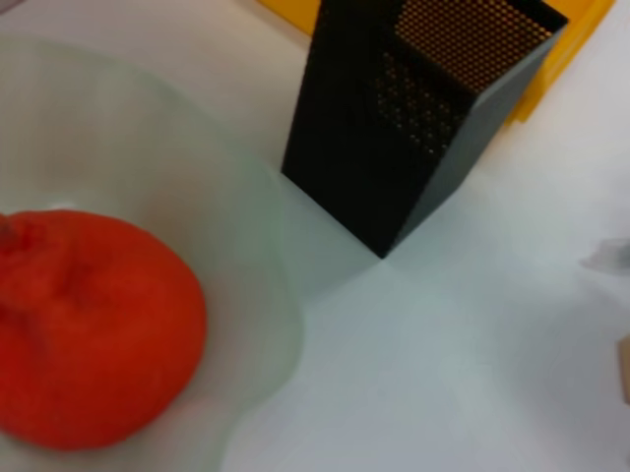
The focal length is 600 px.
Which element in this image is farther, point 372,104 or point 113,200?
point 113,200

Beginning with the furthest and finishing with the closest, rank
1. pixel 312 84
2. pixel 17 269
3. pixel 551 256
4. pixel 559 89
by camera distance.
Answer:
pixel 559 89, pixel 551 256, pixel 312 84, pixel 17 269

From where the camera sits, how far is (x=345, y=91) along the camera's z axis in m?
0.240

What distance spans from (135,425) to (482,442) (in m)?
0.142

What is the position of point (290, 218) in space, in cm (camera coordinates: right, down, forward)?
(-0.8, -1.0, 29.3)

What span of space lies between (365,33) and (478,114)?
1.99 inches

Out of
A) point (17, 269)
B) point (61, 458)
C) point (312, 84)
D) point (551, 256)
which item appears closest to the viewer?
point (17, 269)

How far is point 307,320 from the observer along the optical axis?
0.265 metres

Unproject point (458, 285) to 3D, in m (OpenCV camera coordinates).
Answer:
(0.073, 0.023, 0.291)

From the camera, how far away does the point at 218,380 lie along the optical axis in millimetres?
206

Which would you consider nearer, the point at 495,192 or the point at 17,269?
the point at 17,269

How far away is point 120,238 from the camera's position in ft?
0.714

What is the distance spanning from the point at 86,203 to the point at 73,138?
1.16 inches

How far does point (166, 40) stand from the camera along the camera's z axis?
340 millimetres

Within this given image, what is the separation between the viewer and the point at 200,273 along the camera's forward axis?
0.239 m

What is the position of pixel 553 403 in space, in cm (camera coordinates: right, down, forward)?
(10.9, 7.3, 26.8)

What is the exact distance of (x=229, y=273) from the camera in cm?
23.1

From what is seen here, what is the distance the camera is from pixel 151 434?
8.20 inches

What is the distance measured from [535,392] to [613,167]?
16.4 cm

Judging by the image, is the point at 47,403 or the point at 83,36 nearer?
the point at 47,403

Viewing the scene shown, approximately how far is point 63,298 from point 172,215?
77mm

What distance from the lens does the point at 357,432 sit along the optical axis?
244mm

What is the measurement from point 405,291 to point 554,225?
0.331 ft
